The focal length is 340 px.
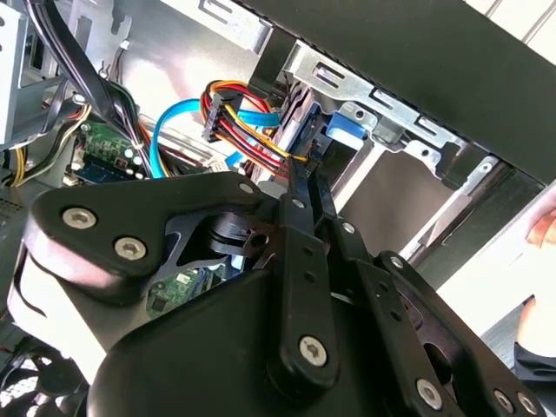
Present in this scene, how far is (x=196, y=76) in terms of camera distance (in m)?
0.293

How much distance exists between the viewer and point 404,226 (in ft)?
0.707

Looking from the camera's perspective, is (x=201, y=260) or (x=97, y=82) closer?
(x=201, y=260)

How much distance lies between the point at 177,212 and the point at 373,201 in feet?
0.697

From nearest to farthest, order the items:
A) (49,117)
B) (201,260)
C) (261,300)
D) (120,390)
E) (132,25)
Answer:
(120,390) → (261,300) → (201,260) → (49,117) → (132,25)

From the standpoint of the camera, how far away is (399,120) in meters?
0.138

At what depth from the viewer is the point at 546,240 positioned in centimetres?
33.3

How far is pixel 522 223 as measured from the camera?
355 millimetres

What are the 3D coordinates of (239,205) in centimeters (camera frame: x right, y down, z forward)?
(-1.2, 0.0, 11.0)

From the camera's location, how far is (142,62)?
0.289 metres

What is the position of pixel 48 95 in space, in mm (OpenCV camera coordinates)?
(-155, -75, 231)

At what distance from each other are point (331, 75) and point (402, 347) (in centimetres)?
9.8

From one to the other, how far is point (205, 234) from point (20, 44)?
0.113 meters

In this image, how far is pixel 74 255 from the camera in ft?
0.217

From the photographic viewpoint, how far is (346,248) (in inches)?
4.40

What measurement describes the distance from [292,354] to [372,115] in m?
0.113

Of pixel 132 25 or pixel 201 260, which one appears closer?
pixel 201 260
